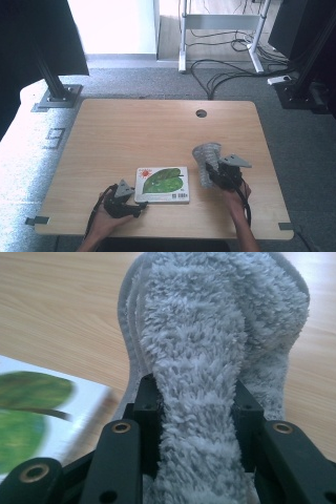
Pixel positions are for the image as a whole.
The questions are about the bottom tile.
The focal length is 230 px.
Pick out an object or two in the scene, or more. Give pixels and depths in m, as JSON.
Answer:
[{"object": "cloth", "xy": [209, 331], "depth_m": 0.082}]

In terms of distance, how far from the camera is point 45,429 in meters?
0.165

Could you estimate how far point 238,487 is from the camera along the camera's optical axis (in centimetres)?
7.0

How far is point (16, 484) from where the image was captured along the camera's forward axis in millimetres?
51

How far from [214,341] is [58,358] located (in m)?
0.200

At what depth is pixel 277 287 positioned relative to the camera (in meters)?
0.090

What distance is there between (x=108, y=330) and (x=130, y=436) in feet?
0.700

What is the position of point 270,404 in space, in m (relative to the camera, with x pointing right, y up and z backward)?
(0.052, -0.013, -0.115)

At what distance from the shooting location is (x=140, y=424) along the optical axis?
2.86 inches

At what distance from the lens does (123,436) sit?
66 millimetres

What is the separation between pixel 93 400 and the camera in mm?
178

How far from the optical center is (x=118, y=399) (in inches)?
7.71

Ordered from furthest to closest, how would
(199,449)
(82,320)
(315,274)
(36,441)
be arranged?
(315,274), (82,320), (36,441), (199,449)

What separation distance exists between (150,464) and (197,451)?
0.016m

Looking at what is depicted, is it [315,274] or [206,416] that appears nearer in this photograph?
[206,416]

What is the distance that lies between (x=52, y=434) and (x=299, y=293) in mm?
170

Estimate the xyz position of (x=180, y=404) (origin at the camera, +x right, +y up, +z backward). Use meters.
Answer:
(0.004, -0.009, -0.076)

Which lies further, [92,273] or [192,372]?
[92,273]
